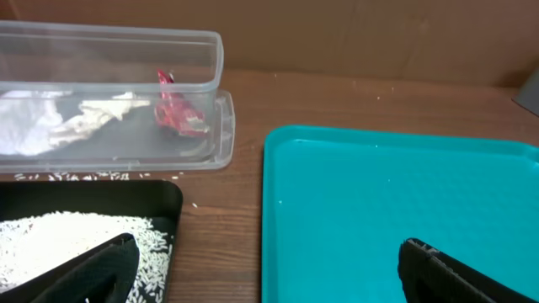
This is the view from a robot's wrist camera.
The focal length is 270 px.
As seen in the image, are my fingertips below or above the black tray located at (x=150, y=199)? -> Below
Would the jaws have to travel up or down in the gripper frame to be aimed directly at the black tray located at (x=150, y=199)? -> Down
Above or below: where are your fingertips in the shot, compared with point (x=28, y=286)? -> Above
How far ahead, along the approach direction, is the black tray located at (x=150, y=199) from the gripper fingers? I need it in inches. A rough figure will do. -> 5 in
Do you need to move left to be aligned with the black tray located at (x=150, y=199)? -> Yes
